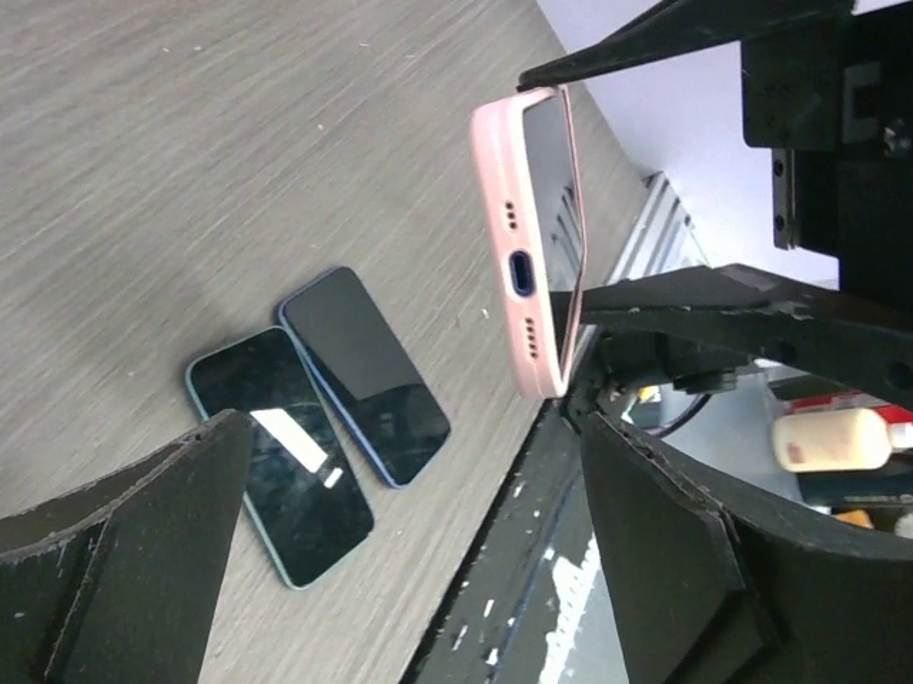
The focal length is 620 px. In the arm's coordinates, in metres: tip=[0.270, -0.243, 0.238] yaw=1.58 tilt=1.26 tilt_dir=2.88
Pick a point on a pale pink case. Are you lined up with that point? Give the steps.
Pale pink case: pixel (500, 148)
Where the gripper would land if lowered straight down: (140, 477)
Gap right in the picture ≈ -0.009 m, ignoring height (the point only appears right of the landing spot because of the viewpoint)
Gap up in the picture ≈ 0.053 m
Picture right, in the arm's axes = (cos(yaw), sin(yaw)) = (cos(1.58), sin(1.58)) = (-0.009, 1.000)
Picture up, in the arm's axes = (-sin(yaw), cos(yaw)) = (-1.000, -0.009)
Move = gap right × picture right + gap up × picture up = -0.009 × (-0.009, 1.000) + 0.053 × (-1.000, -0.009) = (-0.053, -0.009) m
New position = tip + move = (0.270, -0.243) + (-0.053, -0.009) = (0.217, -0.252) m
Distance to move = √((-0.053)² + (-0.009)²) = 0.054 m
Lined up (within 0.02 m)? 0.054 ≥ 0.02, so no
